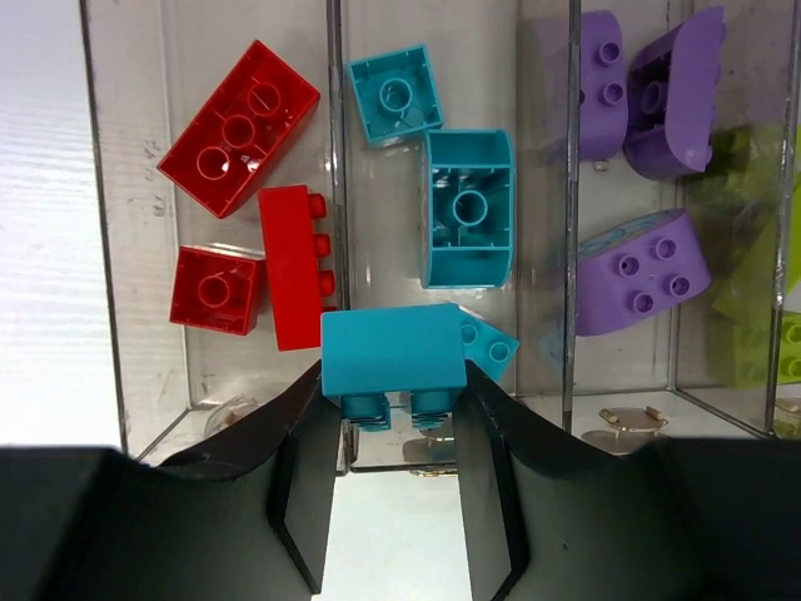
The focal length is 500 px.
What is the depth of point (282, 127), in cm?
19.6
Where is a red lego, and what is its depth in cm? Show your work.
Position in the image: (259, 109)
Edges: (192, 196), (291, 69)
Apparent span = sqrt((291 - 192)**2 + (196 - 69)**2) = 161 px
Physical span ~ 6.2 cm
Distance = focal length * physical span / apparent span = 500 * 6.2 / 161 = 19.3 cm
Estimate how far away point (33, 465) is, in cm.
3.3
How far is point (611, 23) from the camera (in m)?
0.201
